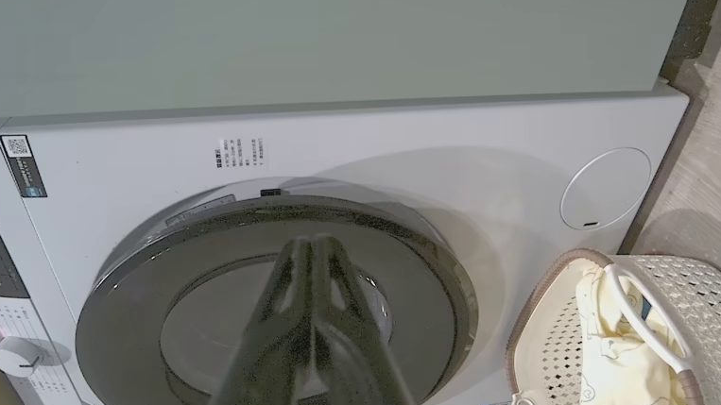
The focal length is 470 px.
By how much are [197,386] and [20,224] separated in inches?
12.47

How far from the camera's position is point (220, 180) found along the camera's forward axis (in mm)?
435

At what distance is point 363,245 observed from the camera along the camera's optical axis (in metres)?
0.47

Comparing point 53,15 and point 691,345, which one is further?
point 691,345

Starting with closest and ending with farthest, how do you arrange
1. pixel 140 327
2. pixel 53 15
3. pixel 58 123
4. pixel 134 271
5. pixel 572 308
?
pixel 53 15 < pixel 58 123 < pixel 134 271 < pixel 140 327 < pixel 572 308

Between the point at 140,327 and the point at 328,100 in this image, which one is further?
the point at 140,327

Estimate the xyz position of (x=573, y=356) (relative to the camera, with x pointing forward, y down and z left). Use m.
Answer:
(0.654, 0.208, -0.285)

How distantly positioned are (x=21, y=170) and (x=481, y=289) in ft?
1.73

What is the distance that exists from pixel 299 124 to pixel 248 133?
4.8 cm

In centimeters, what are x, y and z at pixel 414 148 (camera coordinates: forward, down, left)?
(46.0, -5.3, -5.1)

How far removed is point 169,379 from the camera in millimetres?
586

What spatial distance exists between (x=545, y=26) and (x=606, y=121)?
135 mm

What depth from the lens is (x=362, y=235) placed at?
45.7 centimetres

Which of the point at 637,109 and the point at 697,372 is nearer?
the point at 697,372

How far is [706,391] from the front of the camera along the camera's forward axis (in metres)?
0.39

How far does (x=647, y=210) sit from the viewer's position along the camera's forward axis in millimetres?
594

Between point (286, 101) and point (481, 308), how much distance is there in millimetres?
383

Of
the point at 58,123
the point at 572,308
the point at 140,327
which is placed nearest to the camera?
the point at 58,123

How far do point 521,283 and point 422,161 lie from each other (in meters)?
0.24

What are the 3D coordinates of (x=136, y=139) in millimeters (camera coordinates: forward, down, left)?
(397, -57, 202)

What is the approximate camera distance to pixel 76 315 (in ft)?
1.67

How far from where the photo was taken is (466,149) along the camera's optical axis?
474mm

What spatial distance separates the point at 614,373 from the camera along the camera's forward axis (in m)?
0.48
